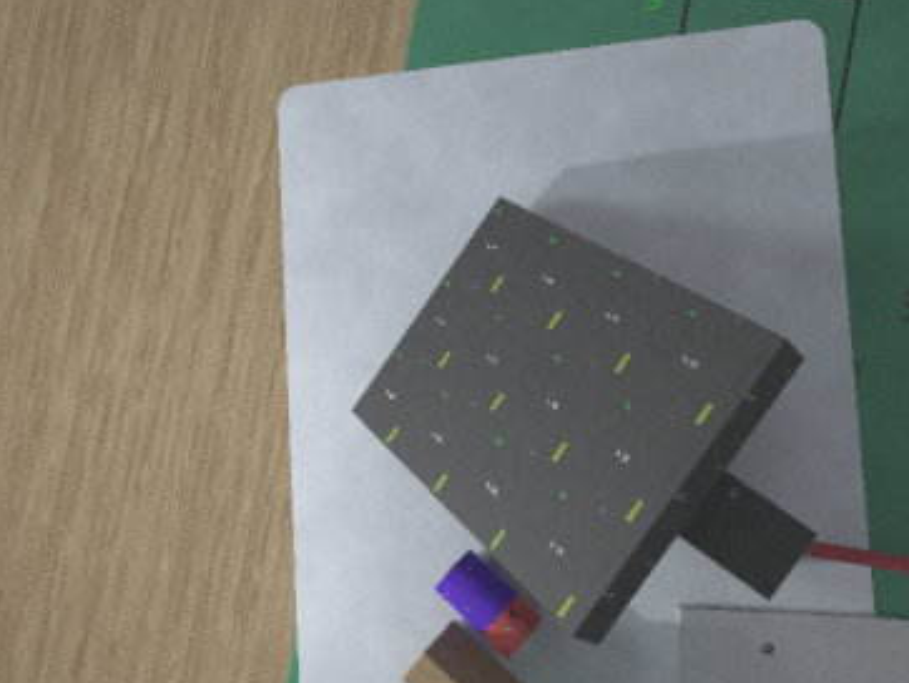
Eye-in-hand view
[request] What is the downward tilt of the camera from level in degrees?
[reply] approx. 77 deg
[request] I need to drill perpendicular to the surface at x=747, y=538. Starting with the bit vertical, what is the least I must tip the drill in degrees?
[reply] approx. 0 deg
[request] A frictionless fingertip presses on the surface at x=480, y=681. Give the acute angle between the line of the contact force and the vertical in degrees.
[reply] approx. 90 deg
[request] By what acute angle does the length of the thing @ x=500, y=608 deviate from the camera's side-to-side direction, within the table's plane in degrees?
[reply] approx. 42 deg
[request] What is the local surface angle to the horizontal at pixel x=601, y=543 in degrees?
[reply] approx. 35 deg
